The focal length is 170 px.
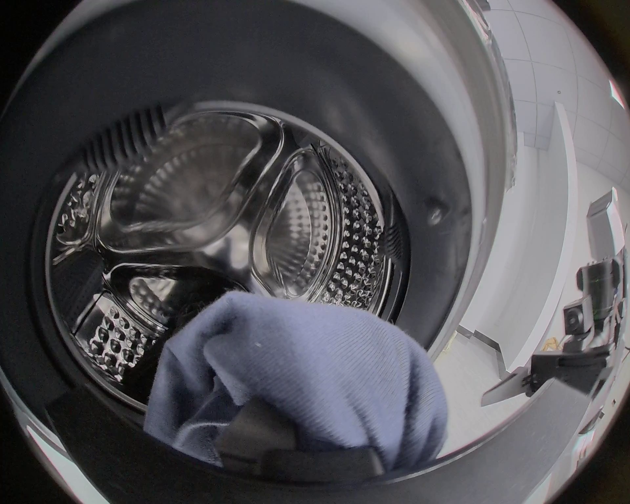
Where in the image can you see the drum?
(197, 216)

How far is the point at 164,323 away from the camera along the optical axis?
261 mm

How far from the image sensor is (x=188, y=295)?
28.4 cm

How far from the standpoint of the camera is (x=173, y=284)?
268mm
